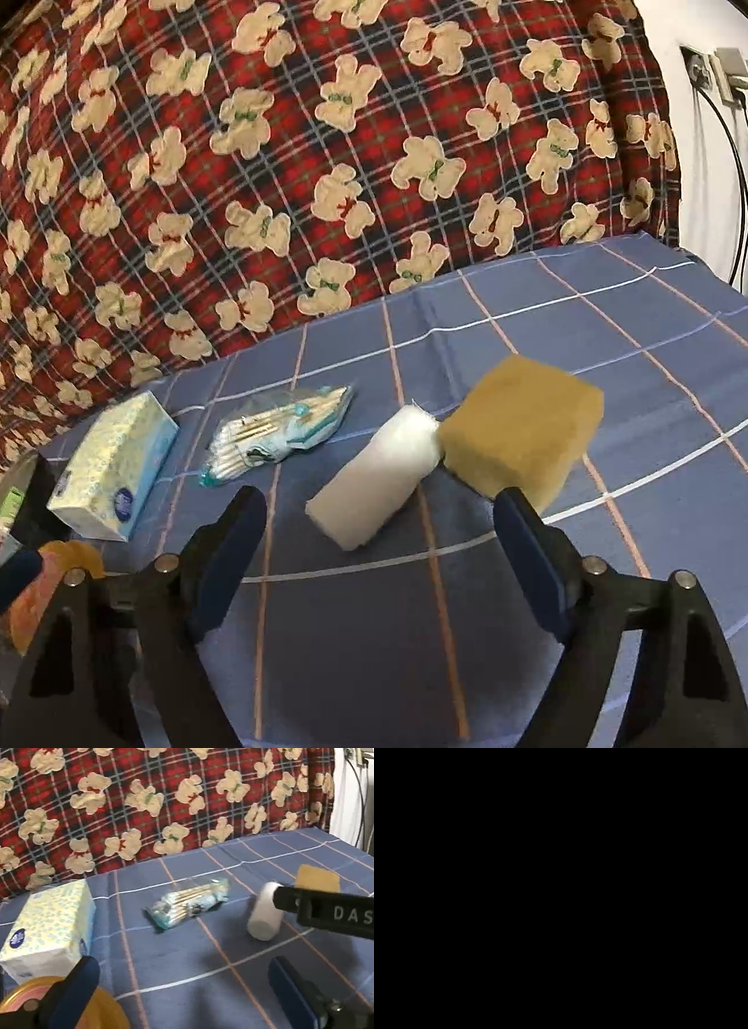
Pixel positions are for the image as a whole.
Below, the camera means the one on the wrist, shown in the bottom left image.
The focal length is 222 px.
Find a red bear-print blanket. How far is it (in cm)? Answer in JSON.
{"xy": [116, 757], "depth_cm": 30.8}
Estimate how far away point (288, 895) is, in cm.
15.4
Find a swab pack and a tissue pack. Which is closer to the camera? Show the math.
Swab pack: at (189, 905), depth: about 24.8 cm
Tissue pack: at (50, 930), depth: about 18.6 cm
Depths: 18.6 < 24.8
Answer: tissue pack
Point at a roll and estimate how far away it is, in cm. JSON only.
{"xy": [263, 917], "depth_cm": 21.2}
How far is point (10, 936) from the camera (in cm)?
18.4
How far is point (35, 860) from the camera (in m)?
0.34
